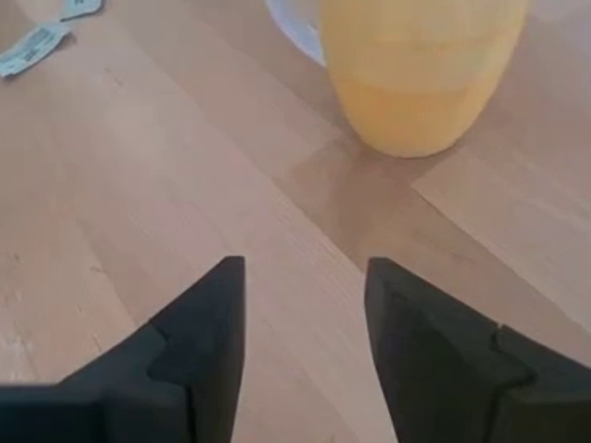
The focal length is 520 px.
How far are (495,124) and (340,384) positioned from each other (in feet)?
0.505

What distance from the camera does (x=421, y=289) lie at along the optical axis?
9.2 cm

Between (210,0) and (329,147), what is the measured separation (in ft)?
0.562

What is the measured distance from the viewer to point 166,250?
249 millimetres

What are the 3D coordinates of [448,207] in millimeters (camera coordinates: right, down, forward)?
(69, -7, 246)

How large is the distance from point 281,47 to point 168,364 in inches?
11.50

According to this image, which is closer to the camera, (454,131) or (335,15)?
(335,15)

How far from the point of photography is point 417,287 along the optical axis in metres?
0.092

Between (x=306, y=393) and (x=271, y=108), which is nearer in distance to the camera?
(x=306, y=393)

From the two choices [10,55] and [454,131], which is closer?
[454,131]

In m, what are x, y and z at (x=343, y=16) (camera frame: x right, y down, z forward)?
(0.018, -0.077, 0.198)

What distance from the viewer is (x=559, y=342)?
0.206m

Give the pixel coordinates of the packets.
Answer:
[31,49]

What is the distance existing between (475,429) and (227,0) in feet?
1.176

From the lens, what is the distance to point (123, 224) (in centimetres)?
26.1

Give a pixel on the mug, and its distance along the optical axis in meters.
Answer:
(433,15), 0.182 meters

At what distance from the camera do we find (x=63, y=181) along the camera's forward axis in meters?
0.283

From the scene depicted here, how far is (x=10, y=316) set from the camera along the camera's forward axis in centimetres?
23.6

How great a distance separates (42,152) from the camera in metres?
0.298
